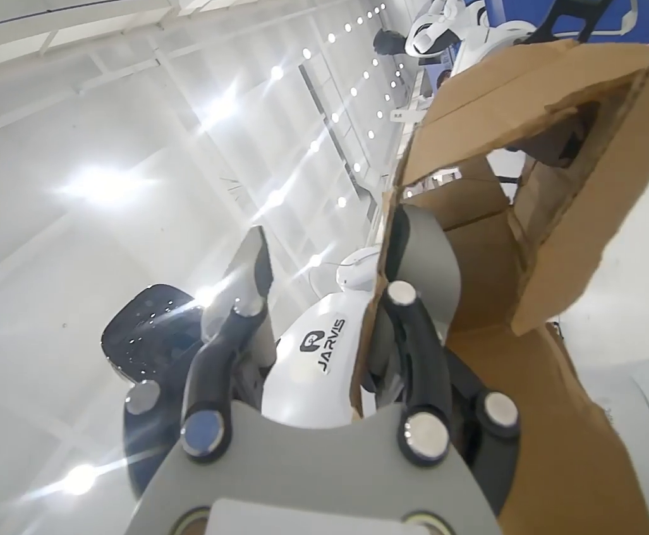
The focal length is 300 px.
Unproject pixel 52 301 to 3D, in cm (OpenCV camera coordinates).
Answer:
(-302.9, 40.8, 319.6)

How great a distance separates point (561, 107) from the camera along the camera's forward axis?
90 millimetres

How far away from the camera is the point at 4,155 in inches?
110.33

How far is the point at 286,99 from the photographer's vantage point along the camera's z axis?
542.9cm

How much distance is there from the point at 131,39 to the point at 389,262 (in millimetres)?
5427

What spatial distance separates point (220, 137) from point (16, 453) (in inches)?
182.43

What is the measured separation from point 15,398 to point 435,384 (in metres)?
4.600

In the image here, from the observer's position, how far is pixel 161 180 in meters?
3.951

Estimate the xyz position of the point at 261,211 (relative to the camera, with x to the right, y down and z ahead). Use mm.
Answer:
(-978, -936, 5000)

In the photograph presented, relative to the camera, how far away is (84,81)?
10.764ft

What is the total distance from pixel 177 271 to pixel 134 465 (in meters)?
4.493

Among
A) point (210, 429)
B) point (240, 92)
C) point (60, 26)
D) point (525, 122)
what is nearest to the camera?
point (210, 429)

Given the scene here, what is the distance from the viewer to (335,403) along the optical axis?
32.3 centimetres

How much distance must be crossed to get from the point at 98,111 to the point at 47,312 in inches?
98.54

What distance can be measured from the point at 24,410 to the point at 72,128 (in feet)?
10.547

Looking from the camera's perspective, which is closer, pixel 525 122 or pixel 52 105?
pixel 525 122

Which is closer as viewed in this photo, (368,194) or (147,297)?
(147,297)

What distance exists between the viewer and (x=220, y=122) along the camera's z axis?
14.832 ft

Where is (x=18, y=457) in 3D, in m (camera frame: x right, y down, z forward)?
(-3.224, 2.046, 2.996)

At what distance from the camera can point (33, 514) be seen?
3058 mm

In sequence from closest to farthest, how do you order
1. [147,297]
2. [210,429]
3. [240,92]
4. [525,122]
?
[210,429] → [525,122] → [147,297] → [240,92]

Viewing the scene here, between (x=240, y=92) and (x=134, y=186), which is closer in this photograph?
(x=134, y=186)

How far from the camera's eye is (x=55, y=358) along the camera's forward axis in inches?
127.14
